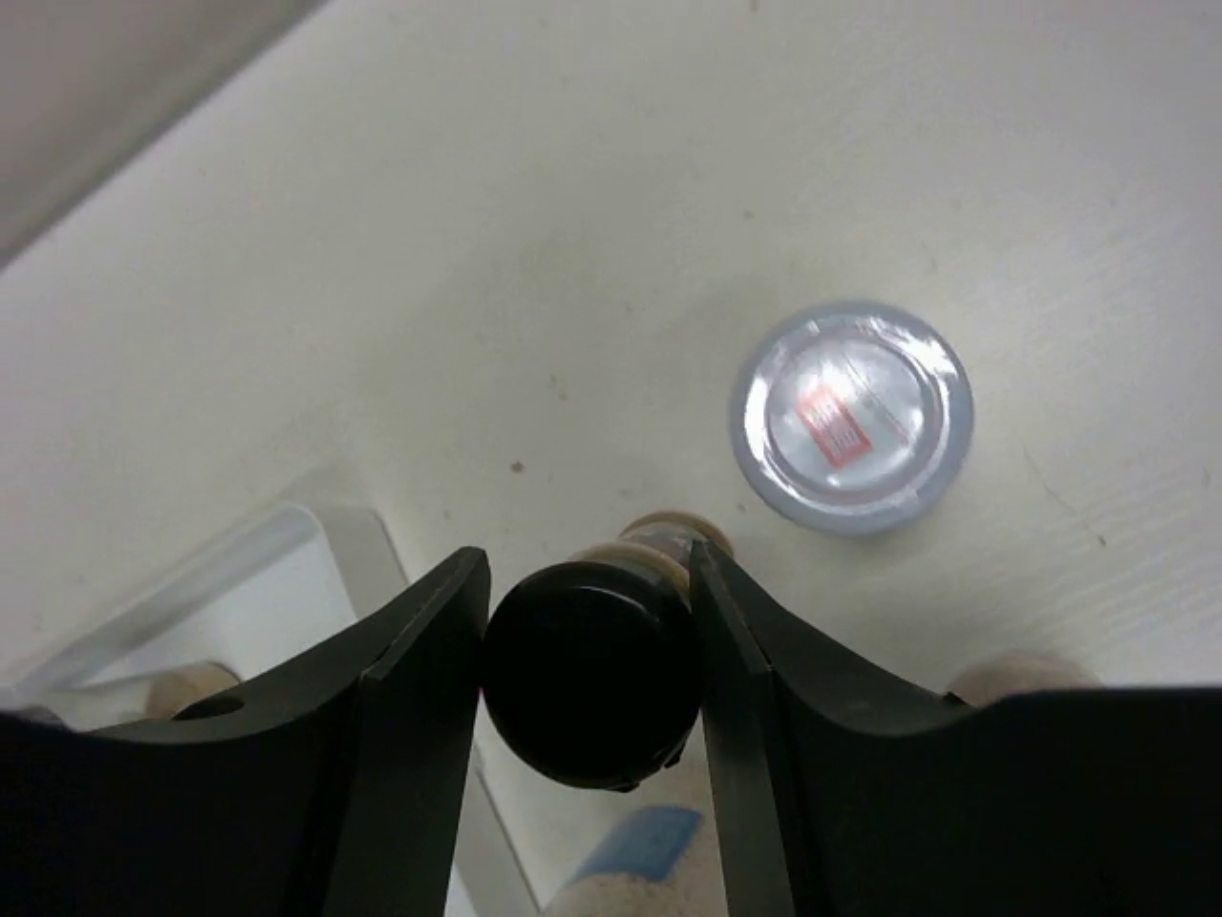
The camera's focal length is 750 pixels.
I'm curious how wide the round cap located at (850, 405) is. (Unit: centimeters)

Around 6.0 cm across.

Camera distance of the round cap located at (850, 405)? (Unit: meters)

0.194 m.

